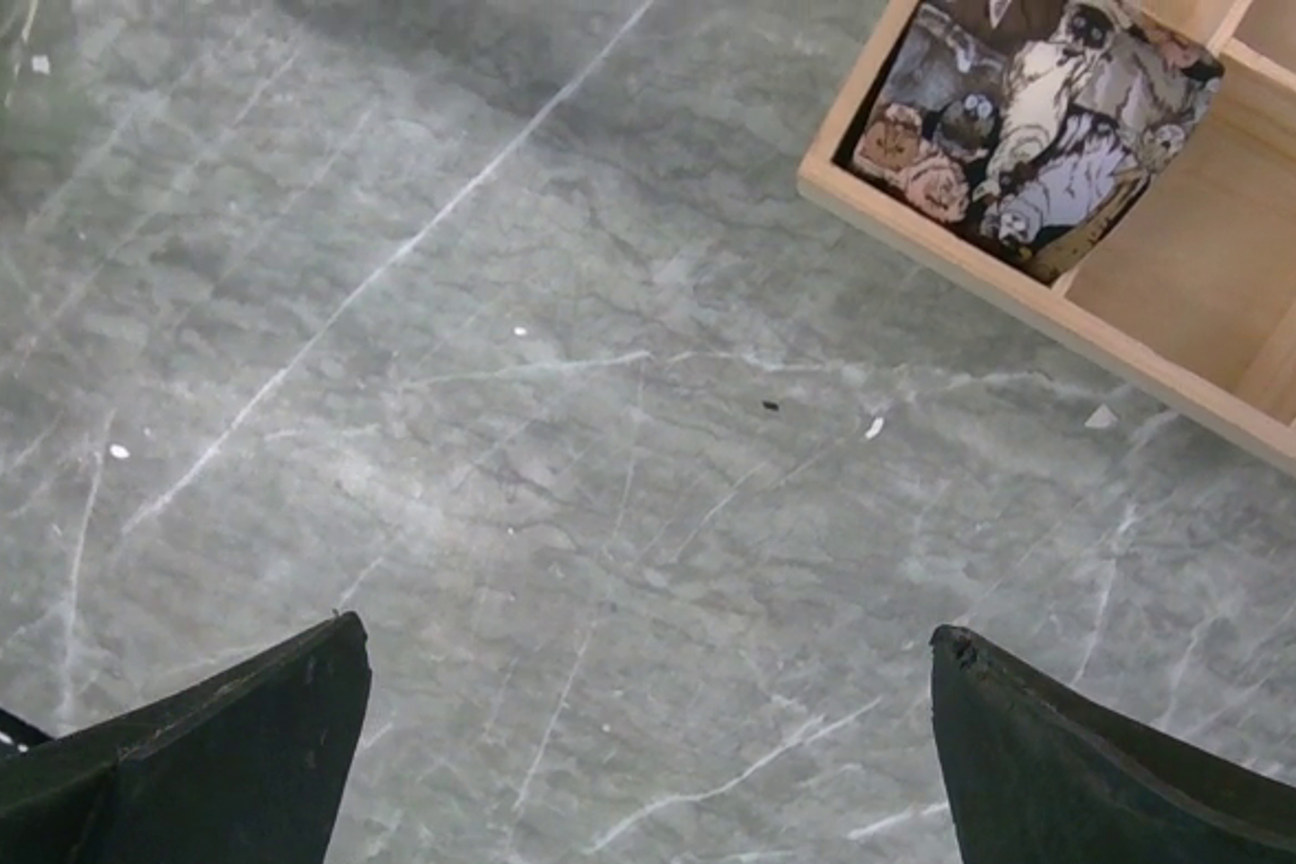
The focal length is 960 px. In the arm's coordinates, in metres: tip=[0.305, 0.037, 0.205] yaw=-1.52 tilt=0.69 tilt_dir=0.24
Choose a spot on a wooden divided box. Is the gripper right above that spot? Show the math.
Wooden divided box: pixel (1270, 286)
Where the gripper would land: (753, 468)
Offset right in the image ≈ 0.164 m
Offset up in the image ≈ 0.062 m
Image right, in the arm's axes = (cos(yaw), sin(yaw)) = (cos(-1.52), sin(-1.52)) = (0.051, -0.999)
Image up, in the arm's axes = (-sin(yaw), cos(yaw)) = (0.999, 0.051)
Move = offset right × image right + offset up × image up = 0.164 × (0.051, -0.999) + 0.062 × (0.999, 0.051) = (0.070, -0.161) m
Goal = tip + move = (0.305, 0.037) + (0.070, -0.161) = (0.375, -0.124) m
Length of the move = √(0.070² + (-0.161)²) = 0.176 m
Lined up (within 0.02 m)? 0.176 ≥ 0.02, so no
